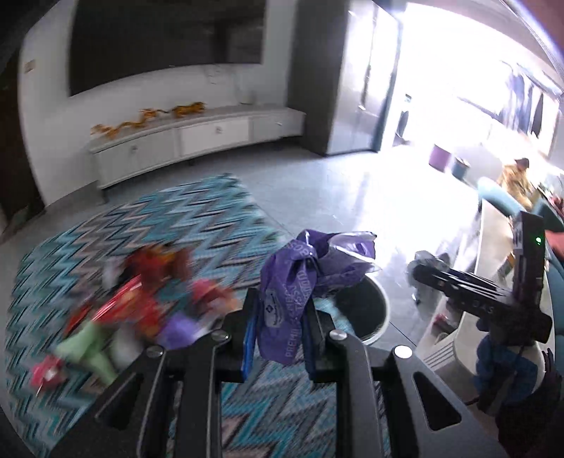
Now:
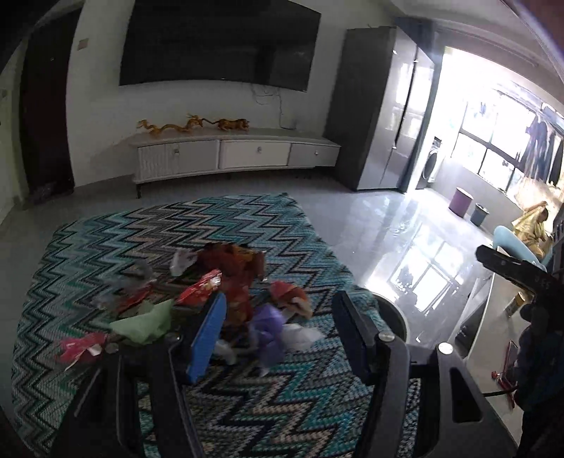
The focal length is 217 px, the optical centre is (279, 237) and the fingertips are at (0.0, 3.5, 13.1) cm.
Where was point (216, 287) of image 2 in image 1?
[130, 300]
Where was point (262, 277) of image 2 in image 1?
[185, 278]
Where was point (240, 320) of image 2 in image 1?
[147, 335]
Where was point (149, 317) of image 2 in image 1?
[79, 338]
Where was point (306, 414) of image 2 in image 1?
[237, 430]
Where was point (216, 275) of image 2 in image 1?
[132, 286]
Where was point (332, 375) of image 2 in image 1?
[265, 387]
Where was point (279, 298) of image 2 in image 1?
[199, 301]
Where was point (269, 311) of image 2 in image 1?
[173, 325]
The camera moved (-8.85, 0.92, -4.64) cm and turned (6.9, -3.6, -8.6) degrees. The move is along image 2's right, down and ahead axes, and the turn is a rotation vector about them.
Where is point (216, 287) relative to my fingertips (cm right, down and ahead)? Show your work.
Same point in image 1: (130, 300)
Lens distortion: too large to triangulate
Estimated depth ≈ 24.1 cm
Right of the camera ≈ -7.3 cm
Down from the camera ≈ 5.9 cm
Offset = (right, down, depth) - fingertips = (-7.3, 5.9, 24.1) - (0.0, 3.5, 13.1) = (-7.3, 2.4, 11.0) cm
Would closing now pinch that exact spot? no
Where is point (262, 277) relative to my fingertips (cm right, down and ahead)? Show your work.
Same point in image 1: (185, 278)
Lens distortion: too large to triangulate
Estimated depth ≈ 30.8 cm
Right of the camera = (x - centre x) · depth / focal length = (262 - 279) · 30.8 / 217 = -2.4 cm
Down from the camera = (y - centre y) · depth / focal length = (277 - 237) · 30.8 / 217 = 5.7 cm
Offset = (right, down, depth) - fingertips = (-2.4, 5.7, 30.8) - (0.0, 3.5, 13.1) = (-2.4, 2.2, 17.7) cm
Would closing now pinch that exact spot? no
